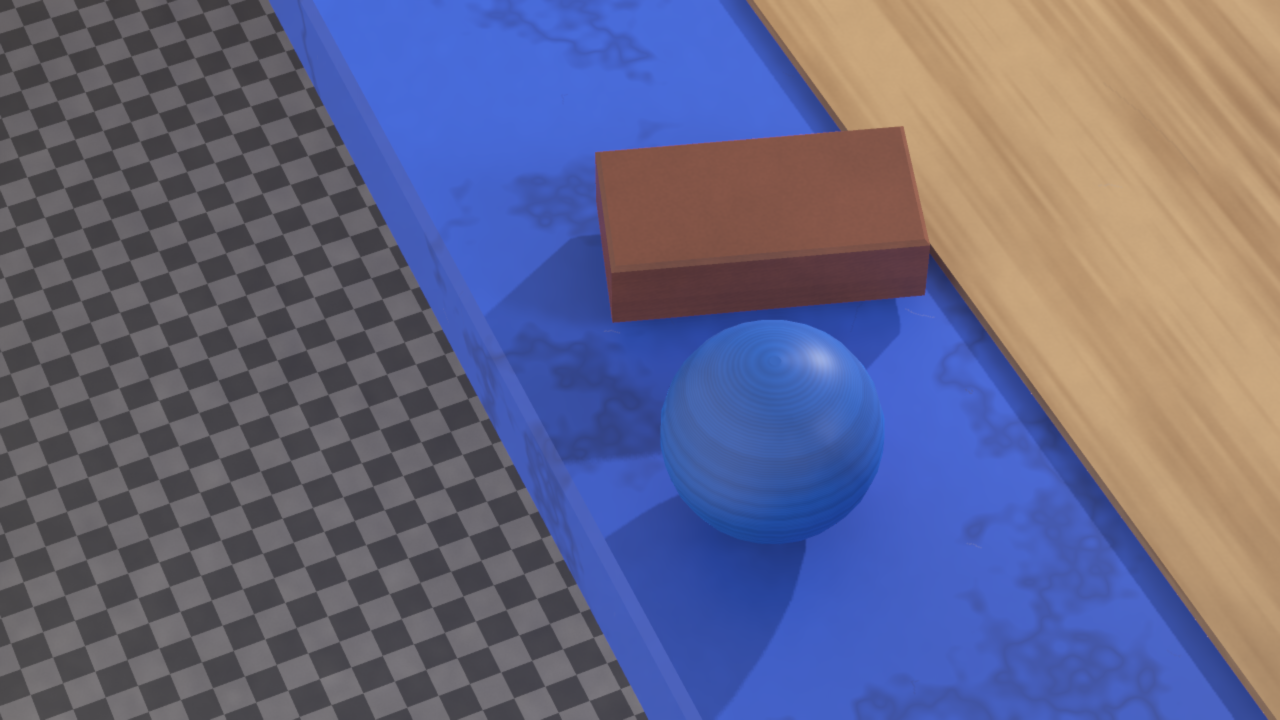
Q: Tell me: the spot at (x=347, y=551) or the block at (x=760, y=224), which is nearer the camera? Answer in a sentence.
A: Looking at the spot at (x=347, y=551) and the block at (x=760, y=224), the camera sits closer to the block at (x=760, y=224).
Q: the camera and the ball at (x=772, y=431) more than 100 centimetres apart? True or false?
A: False.
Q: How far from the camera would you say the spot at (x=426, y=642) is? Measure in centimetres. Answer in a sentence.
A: In camera coordinates, the spot at (x=426, y=642) has a depth of 142.5 centimetres.
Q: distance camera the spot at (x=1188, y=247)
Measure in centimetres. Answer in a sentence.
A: From the lens, the spot at (x=1188, y=247) is about 59.6 centimetres away.
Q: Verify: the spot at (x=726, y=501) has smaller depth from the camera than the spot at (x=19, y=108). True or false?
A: True.
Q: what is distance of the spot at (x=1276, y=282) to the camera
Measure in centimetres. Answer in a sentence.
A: Seen from the camera, the spot at (x=1276, y=282) lies at a depth of 59.0 centimetres.
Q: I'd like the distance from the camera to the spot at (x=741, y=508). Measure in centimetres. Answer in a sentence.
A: The distance between the lens and the spot at (x=741, y=508) is 53.3 centimetres.
